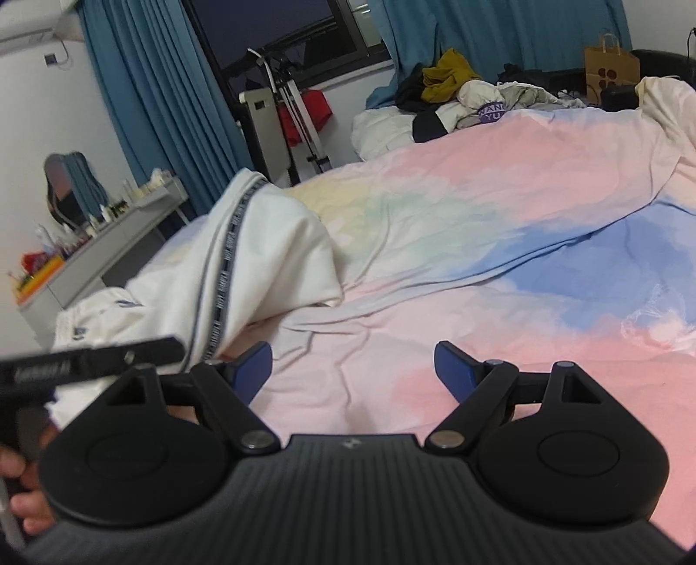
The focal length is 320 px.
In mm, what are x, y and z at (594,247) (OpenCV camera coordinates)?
(243, -26, 268)

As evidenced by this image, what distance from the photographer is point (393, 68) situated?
1.379 m

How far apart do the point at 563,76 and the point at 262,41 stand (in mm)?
1674

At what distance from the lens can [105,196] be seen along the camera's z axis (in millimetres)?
1591

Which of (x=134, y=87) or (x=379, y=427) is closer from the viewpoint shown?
(x=379, y=427)

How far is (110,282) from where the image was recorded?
1481 millimetres

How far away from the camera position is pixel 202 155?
1.750 m

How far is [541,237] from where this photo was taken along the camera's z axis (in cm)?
30.6

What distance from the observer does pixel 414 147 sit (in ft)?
1.881

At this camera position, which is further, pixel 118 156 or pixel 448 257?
pixel 118 156

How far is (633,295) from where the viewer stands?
0.665 feet

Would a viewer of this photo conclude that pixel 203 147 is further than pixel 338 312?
Yes

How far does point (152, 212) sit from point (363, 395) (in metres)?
1.765

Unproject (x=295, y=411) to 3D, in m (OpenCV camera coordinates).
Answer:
(-0.051, 0.112, 0.243)

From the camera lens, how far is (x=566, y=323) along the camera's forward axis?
217mm

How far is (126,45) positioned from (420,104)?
1.978m

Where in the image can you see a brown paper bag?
[609,65]

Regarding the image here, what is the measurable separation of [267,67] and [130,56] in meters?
1.228
